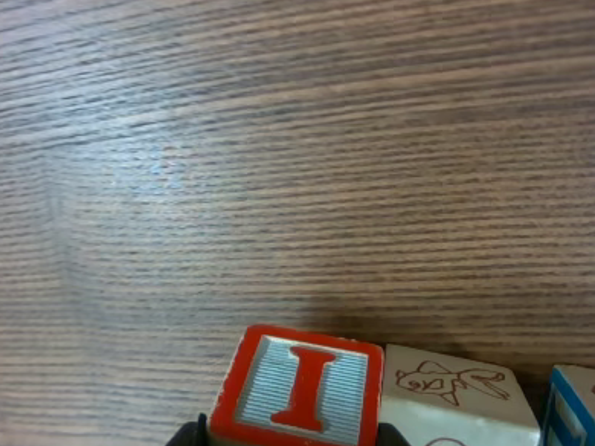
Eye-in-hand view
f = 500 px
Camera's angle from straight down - 14°
